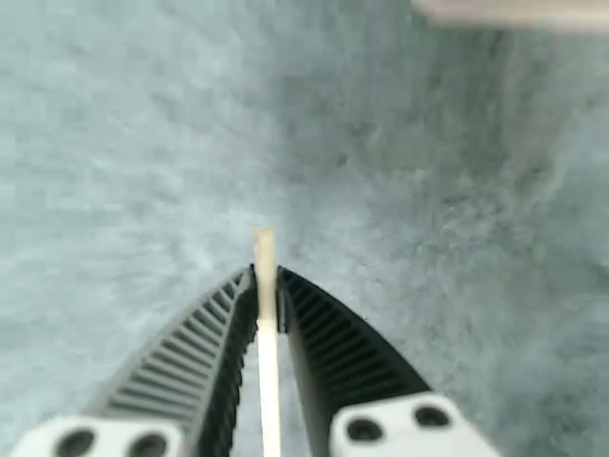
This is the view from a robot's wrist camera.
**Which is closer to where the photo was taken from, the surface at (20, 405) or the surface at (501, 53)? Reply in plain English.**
From the camera's viewpoint, the closer of the surface at (20, 405) and the surface at (501, 53) is the surface at (501, 53).

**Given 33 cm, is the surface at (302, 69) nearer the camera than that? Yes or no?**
yes

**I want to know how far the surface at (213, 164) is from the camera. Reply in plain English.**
From where the picture was taken, the surface at (213, 164) is about 16 cm away.

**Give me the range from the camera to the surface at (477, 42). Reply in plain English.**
Relative to the camera, the surface at (477, 42) sits at a depth of 15 cm.

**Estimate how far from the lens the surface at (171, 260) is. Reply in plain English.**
The camera sees the surface at (171, 260) at a depth of 17 cm.

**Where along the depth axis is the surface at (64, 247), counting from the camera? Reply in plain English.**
The estimated depth of the surface at (64, 247) from the camera is 18 cm.

